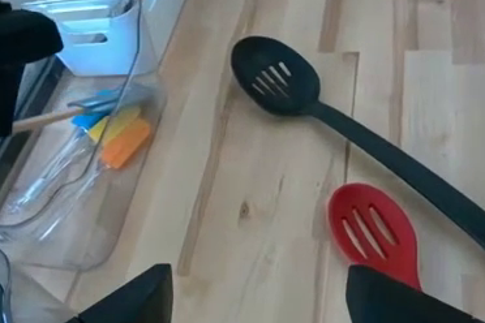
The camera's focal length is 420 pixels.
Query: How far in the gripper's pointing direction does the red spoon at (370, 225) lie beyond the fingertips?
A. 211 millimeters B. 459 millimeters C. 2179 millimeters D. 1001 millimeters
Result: A
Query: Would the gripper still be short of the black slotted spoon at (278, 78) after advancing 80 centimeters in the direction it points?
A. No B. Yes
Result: A
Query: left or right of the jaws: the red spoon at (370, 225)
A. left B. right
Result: B
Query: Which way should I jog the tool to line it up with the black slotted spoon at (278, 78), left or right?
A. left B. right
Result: B
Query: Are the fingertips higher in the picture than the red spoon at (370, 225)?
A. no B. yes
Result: A
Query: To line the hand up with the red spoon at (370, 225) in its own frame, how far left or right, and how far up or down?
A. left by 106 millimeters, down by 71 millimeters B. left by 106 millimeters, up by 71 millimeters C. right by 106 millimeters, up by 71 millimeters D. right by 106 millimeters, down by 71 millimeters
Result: D
